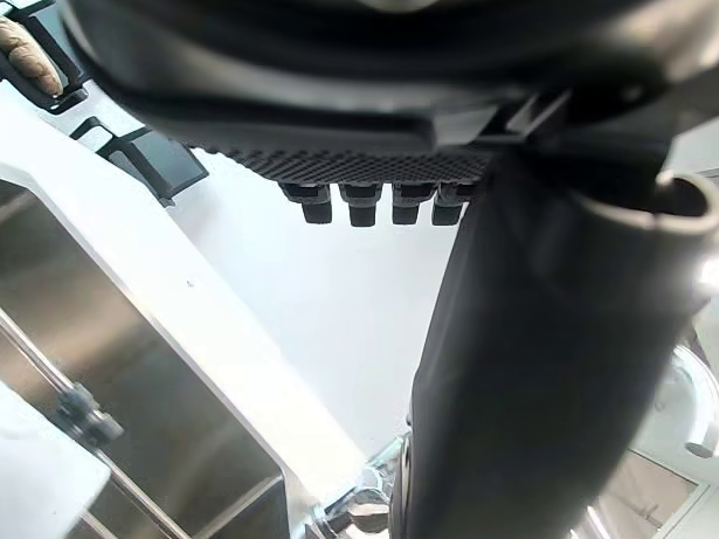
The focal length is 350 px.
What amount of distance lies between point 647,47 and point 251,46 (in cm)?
4.4

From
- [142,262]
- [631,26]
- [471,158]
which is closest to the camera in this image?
[631,26]

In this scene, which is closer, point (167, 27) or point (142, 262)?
point (167, 27)

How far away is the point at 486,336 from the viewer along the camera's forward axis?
0.171 feet

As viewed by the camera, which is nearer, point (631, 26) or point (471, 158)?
point (631, 26)

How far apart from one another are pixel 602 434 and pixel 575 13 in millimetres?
54

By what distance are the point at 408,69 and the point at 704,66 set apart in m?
0.034

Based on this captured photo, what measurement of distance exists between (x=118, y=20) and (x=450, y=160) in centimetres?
4.7

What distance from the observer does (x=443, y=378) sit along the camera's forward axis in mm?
60

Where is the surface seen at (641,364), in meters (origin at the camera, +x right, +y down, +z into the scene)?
(0.038, 0.013, 0.045)

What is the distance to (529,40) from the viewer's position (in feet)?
0.125

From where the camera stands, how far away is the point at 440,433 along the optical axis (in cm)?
6.2

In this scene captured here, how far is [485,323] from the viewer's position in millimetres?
52

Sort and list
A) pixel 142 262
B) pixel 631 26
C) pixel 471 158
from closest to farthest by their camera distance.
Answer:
pixel 631 26
pixel 471 158
pixel 142 262

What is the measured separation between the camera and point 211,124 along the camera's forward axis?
50mm

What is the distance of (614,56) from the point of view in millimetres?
39

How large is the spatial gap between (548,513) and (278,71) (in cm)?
8.1

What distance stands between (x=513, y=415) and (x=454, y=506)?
0.093ft

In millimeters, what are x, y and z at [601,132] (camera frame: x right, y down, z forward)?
(32, -18, 46)

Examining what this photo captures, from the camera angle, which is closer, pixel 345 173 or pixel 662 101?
pixel 662 101

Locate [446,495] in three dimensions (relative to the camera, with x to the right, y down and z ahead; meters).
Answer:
(0.017, 0.045, 0.066)

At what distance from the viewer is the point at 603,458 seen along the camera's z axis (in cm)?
5.0

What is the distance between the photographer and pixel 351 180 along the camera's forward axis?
0.079 meters
